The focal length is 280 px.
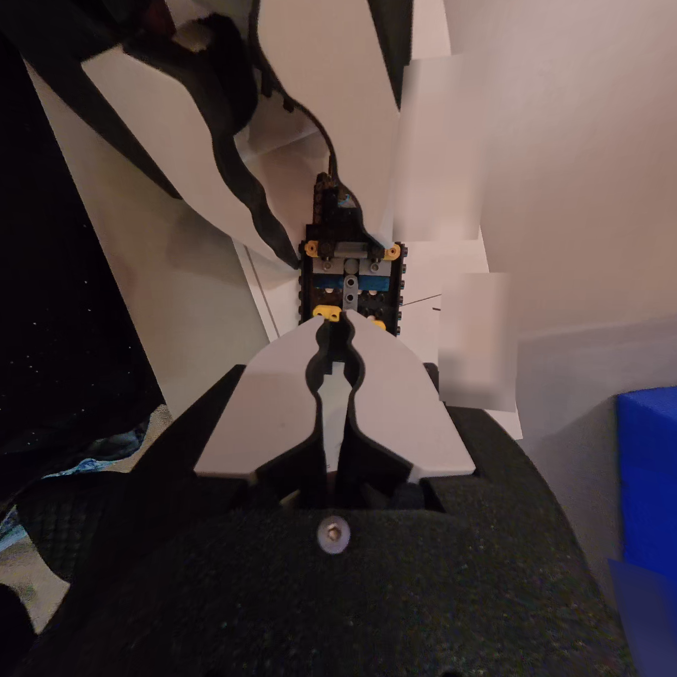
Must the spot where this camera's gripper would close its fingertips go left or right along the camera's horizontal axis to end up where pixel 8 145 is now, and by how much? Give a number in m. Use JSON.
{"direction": "left", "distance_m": 0.183}

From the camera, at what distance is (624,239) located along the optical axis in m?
0.139

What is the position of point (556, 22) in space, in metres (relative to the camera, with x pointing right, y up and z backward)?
(0.093, 0.135, -0.121)

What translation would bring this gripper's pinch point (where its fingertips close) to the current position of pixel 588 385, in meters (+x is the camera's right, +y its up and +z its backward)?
(0.141, -0.036, -0.015)

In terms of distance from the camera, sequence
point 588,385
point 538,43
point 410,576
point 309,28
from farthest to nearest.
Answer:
point 588,385
point 538,43
point 309,28
point 410,576

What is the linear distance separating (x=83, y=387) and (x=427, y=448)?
0.264m

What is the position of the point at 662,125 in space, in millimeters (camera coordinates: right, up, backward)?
(143, 94, -125)

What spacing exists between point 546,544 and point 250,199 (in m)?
0.130

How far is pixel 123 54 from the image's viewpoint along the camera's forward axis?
73 mm

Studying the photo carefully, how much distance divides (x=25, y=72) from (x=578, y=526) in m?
0.419

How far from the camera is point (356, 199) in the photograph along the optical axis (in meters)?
0.101

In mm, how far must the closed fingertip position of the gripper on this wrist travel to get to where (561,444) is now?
154

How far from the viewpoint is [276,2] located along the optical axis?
0.207 feet

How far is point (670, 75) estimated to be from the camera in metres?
0.121

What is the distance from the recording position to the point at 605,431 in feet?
0.536

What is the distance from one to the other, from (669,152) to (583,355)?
0.098 m

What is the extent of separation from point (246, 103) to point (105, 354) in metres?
0.196

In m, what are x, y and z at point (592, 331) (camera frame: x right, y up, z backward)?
(0.135, 0.004, -0.151)

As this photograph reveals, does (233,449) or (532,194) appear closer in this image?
(233,449)

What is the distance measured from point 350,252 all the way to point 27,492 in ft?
1.352

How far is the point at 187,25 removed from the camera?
9.0cm

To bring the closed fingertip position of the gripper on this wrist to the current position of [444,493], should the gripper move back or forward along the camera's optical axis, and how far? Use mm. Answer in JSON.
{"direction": "back", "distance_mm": 85}

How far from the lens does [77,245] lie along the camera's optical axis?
177mm

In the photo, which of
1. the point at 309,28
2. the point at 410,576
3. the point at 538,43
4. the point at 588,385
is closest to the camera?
the point at 410,576

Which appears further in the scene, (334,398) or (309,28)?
(334,398)

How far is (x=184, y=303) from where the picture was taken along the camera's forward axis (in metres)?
0.176

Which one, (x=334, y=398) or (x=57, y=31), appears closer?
(x=57, y=31)
